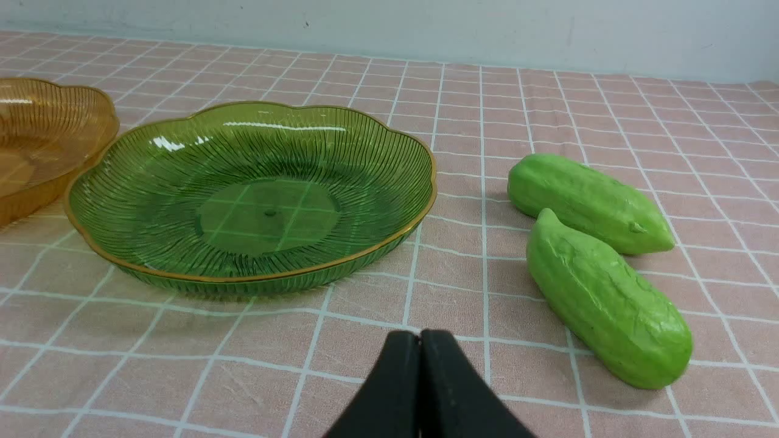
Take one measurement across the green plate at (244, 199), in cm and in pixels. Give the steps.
Real span ≈ 23.8 cm
Edges: (66, 205), (435, 192)
Span in the image = √((435 - 66)² + (205 - 192)²) = 369 px
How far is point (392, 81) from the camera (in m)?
0.67
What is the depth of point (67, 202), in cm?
35.1
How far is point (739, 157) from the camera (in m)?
0.54
